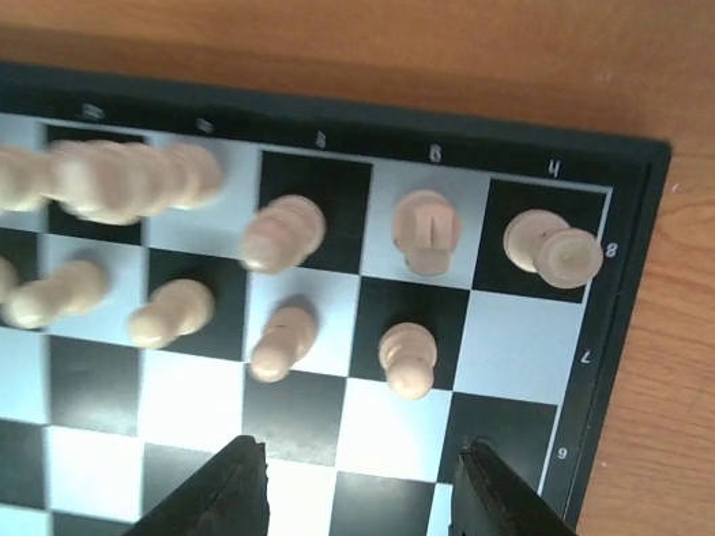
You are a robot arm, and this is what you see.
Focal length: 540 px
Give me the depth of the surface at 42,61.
The camera is 16.2 centimeters from the surface at 42,61.

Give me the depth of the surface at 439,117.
The camera is 14.3 centimeters from the surface at 439,117.

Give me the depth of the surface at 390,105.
The camera is 14.4 centimeters from the surface at 390,105.

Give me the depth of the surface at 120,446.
The camera is 16.9 centimeters from the surface at 120,446.

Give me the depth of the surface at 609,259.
The camera is 14.7 centimeters from the surface at 609,259.

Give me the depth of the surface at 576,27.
The camera is 15.0 centimeters from the surface at 576,27.

